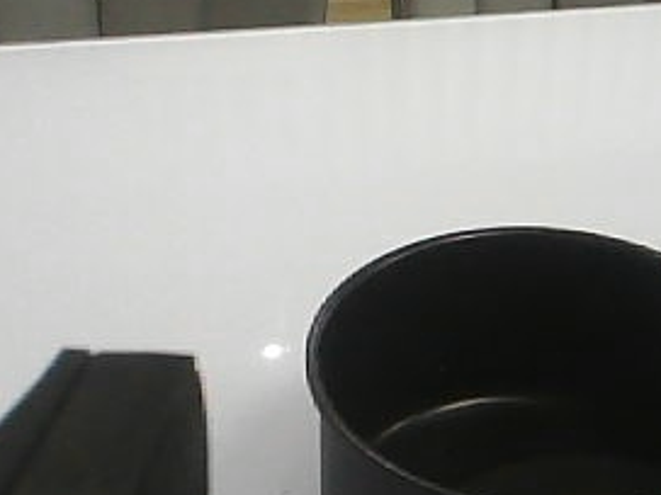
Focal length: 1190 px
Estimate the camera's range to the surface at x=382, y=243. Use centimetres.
Approx. 65.0 centimeters.
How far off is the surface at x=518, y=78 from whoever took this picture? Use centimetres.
Approx. 84.8 centimeters.
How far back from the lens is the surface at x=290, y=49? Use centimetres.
Approx. 88.8 centimeters.
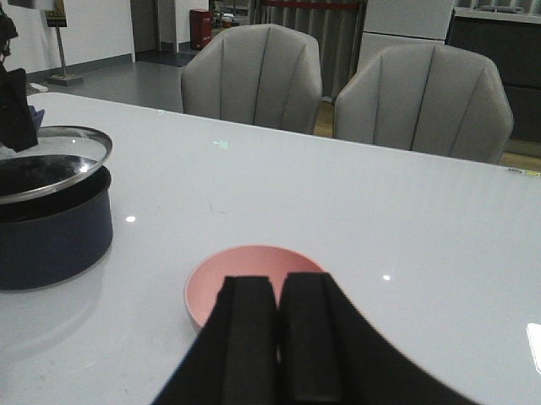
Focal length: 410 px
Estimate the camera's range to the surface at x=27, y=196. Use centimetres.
Approx. 40.0 centimeters.
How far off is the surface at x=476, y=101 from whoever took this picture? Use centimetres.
Approx. 115.3 centimeters.
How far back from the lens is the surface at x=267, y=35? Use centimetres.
Approx. 137.1 centimeters.
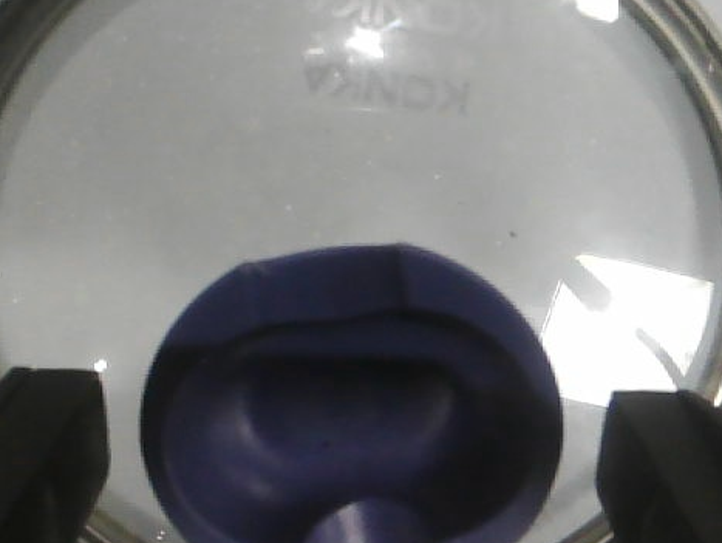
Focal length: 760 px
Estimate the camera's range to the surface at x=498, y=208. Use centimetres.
Approx. 15.4 centimeters.
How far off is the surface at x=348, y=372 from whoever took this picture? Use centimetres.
Approx. 11.0 centimeters.
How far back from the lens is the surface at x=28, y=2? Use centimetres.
Approx. 13.8 centimeters.
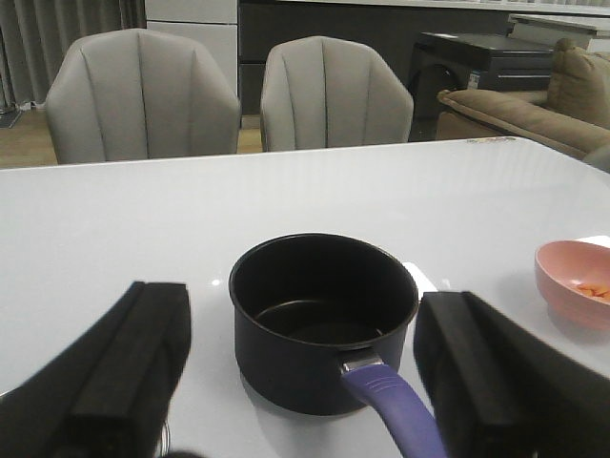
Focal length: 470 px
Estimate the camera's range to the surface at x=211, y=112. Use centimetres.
Approx. 125.7 centimeters.
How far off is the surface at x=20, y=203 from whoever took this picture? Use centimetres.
Approx. 69.7 centimeters.
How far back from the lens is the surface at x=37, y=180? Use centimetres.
Approx. 76.7 centimeters.
